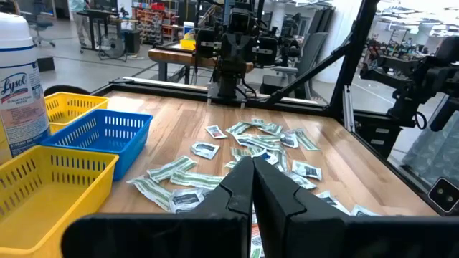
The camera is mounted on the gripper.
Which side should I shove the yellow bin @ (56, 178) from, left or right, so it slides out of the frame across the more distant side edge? left
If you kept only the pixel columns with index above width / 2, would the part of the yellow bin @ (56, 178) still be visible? no
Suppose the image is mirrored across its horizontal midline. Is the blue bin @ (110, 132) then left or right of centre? left
